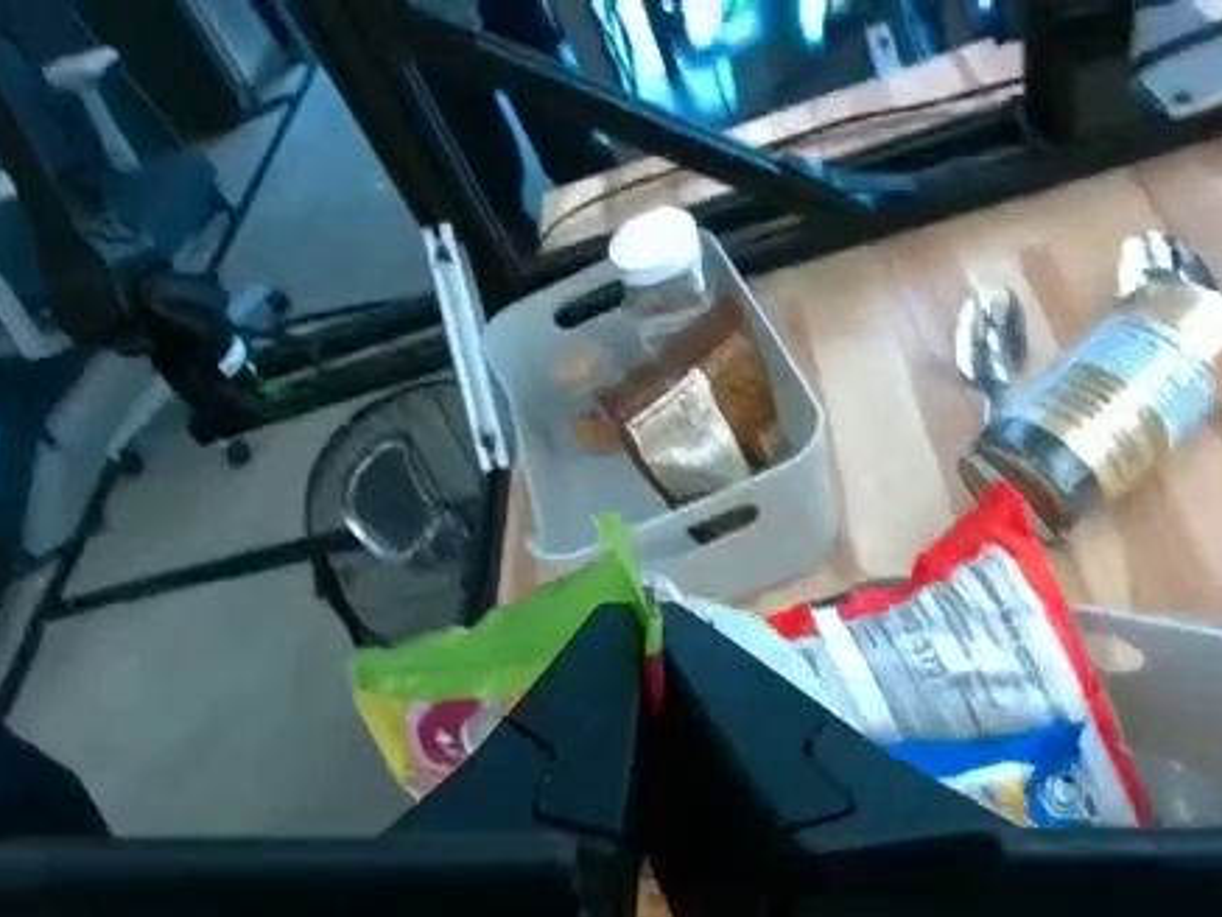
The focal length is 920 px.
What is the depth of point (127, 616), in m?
2.023
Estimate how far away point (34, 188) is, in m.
0.583
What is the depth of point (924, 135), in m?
0.566
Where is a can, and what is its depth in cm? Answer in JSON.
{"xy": [1108, 406], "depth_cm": 35.5}
